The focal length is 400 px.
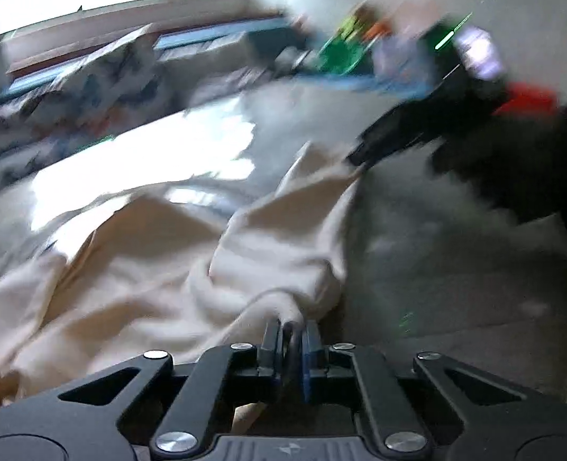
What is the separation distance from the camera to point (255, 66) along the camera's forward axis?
2162 mm

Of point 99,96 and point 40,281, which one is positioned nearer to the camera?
point 40,281

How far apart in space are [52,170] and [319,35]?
245.3 cm

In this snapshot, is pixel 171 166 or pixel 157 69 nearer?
pixel 171 166

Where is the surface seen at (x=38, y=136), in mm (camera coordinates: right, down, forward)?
(-1081, -415, 1457)

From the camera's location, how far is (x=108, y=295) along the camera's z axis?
0.290 metres

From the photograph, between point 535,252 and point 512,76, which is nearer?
point 535,252

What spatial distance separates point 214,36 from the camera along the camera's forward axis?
2118 mm

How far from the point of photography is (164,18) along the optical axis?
2.436 m

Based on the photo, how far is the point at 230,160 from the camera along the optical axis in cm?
50.4

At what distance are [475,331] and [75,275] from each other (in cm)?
32.2

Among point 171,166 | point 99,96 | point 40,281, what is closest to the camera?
point 40,281

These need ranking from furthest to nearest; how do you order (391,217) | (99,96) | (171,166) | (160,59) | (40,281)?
1. (160,59)
2. (99,96)
3. (171,166)
4. (391,217)
5. (40,281)

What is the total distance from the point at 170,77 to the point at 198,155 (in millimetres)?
1592

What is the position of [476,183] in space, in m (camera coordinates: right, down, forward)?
(0.155, -0.038, 0.289)

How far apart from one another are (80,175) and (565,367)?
595 millimetres

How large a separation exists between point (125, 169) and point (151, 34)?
161.9 centimetres

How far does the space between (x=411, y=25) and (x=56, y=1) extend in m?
2.316

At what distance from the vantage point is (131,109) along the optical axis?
1738 mm

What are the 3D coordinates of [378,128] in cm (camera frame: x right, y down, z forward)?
(8.1, -8.6, 32.0)

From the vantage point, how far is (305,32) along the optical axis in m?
2.515

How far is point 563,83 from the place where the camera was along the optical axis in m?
1.529

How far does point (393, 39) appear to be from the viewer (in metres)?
1.963
